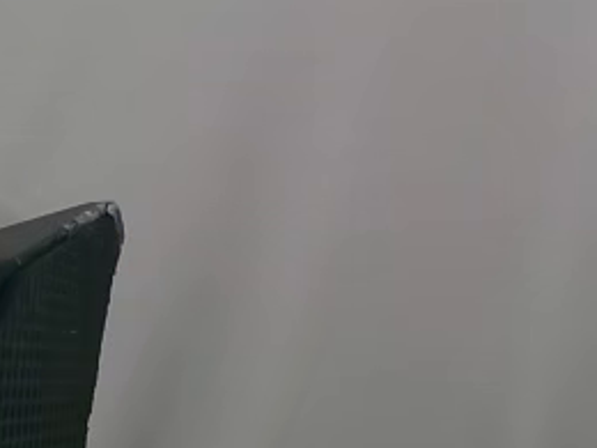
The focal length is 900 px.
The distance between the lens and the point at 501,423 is 7.0 inches.
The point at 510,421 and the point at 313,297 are 1.9 inches apart.
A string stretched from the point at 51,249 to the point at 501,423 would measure 4.7 inches.
